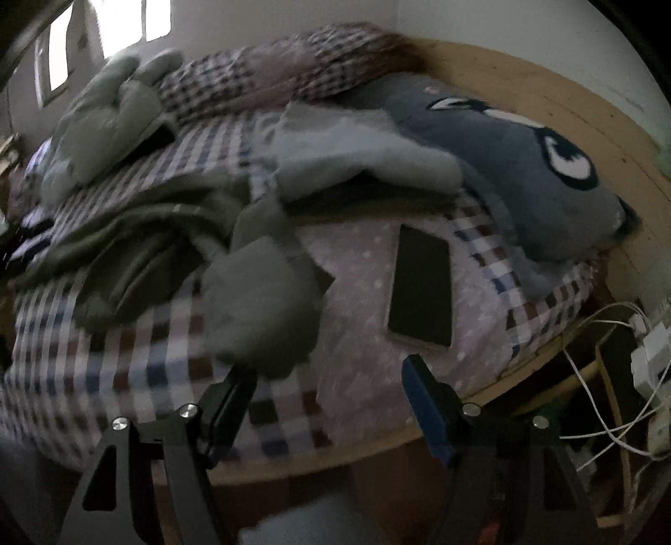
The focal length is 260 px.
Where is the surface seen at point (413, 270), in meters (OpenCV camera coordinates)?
(0.098, -0.025, 0.296)

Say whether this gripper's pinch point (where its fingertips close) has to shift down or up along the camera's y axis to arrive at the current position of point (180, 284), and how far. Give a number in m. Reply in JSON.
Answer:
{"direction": "up", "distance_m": 0.044}

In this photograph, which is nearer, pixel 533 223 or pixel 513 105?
pixel 533 223

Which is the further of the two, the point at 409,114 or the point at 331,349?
the point at 409,114

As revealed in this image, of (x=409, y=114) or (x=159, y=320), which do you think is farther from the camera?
(x=409, y=114)

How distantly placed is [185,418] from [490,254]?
40.0 centimetres

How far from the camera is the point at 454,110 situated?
434mm

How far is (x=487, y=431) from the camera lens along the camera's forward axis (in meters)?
0.062

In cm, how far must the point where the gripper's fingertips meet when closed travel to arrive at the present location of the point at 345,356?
11.4

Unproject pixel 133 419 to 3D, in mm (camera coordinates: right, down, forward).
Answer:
(-198, 129, 178)

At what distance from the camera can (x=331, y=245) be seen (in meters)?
0.314

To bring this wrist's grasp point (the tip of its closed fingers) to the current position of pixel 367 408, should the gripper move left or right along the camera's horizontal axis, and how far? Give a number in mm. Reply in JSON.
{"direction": "right", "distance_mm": 34}

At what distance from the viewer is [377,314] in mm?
265

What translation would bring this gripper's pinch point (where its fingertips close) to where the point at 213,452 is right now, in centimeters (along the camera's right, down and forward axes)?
(-3.8, 1.4, -6.6)

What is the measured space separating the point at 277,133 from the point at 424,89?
0.564 meters

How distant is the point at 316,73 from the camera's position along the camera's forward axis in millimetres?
687

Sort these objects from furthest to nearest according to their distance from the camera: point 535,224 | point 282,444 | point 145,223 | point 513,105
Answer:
point 513,105
point 535,224
point 145,223
point 282,444

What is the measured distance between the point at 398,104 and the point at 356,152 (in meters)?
0.533

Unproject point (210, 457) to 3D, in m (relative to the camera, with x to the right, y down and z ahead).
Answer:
(-0.038, 0.052, 0.062)

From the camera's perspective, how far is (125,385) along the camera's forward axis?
0.194 meters

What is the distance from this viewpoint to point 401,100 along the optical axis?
2.002 feet

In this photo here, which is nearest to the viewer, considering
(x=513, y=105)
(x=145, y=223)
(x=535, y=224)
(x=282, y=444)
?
(x=282, y=444)

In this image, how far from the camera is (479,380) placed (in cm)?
26.4

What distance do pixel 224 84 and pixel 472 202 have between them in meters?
0.839

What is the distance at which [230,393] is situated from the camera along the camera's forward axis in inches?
3.40

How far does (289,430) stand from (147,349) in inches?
6.70

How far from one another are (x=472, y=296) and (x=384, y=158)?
20.9 cm
